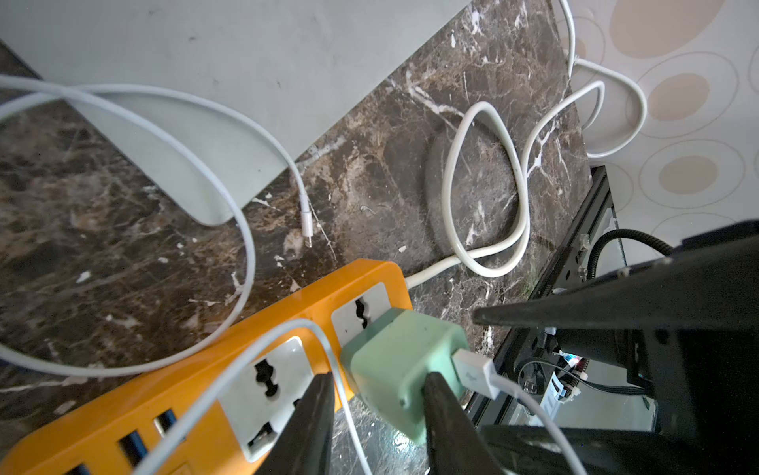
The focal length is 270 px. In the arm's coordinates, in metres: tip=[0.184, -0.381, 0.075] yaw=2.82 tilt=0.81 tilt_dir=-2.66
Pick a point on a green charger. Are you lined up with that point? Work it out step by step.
Green charger: at (399, 362)
Going straight down, the gripper lands at: (376, 387)
Gap right in the image ≈ 0.011 m
Gap up in the image ≈ 0.006 m
Image right, in the arm's axes = (cos(yaw), sin(yaw)) = (cos(2.82), sin(2.82)) = (-0.949, 0.316)
Image up, in the arm's axes = (-sin(yaw), cos(yaw)) = (-0.316, -0.949)
Move = gap right * image right + gap up * image up = 0.011 * (-0.949, 0.316) + 0.006 * (-0.316, -0.949) = (-0.012, -0.002) m
Goal = tip + move = (0.184, -0.381) + (-0.012, -0.002) = (0.172, -0.383) m
Length of the move = sqrt((-0.012)^2 + (-0.002)^2) = 0.012 m
Lined up (within 0.02 m)? 0.012 < 0.02, so yes
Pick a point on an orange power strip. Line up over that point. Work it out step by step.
Orange power strip: at (124, 407)
Going straight down, the gripper lands at: (376, 387)
Gap right in the image ≈ -0.072 m
Gap up in the image ≈ -0.003 m
Image right, in the arm's axes = (cos(yaw), sin(yaw)) = (cos(2.82), sin(2.82)) = (-0.949, 0.316)
Image up, in the arm's axes = (-sin(yaw), cos(yaw)) = (-0.316, -0.949)
Move = gap right * image right + gap up * image up = -0.072 * (-0.949, 0.316) + (-0.003) * (-0.316, -0.949) = (0.069, -0.020) m
Goal = tip + move = (0.184, -0.381) + (0.069, -0.020) = (0.253, -0.401) m
Length of the move = sqrt(0.069^2 + (-0.020)^2) = 0.072 m
Already lined up (within 0.02 m)? 0.072 >= 0.02, so no
